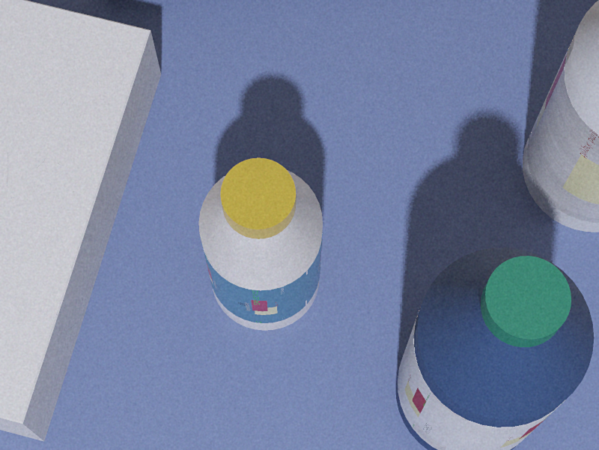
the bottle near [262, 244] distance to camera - 54.7 cm
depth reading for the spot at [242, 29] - 69.4 cm
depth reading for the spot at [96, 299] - 65.0 cm
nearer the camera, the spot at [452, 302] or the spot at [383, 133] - the spot at [452, 302]
